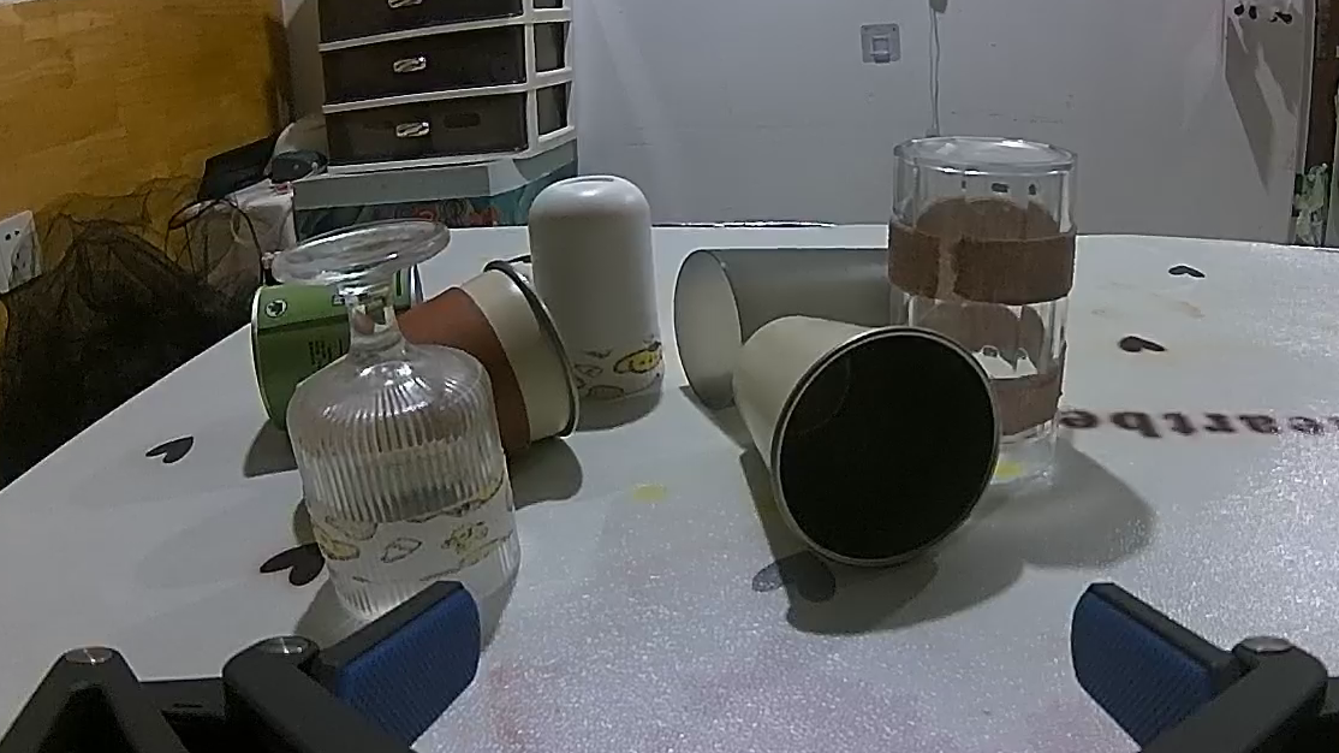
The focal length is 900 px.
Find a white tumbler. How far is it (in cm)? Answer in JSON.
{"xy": [594, 277], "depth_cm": 42.1}
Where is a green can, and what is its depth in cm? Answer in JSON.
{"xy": [299, 325], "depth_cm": 37.3}
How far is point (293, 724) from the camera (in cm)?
7.6
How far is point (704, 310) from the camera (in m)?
0.41
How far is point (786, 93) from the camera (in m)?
1.28
